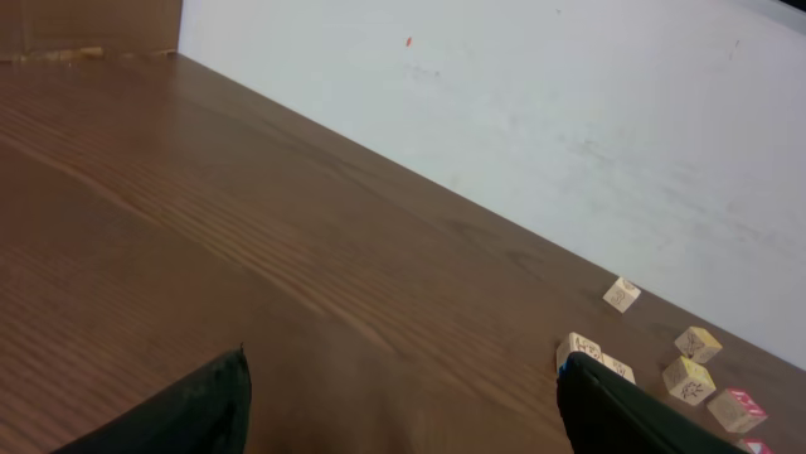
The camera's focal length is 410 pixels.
How much approach distance remains between the fingertips and the white-faced block at 686,377?
1: 38 inches
2: 9 inches
3: 19 inches
2
Estimate the left/right move needed to align the gripper with the white-faced block at 686,377.
1: left: 11 inches
2: right: 11 inches
2
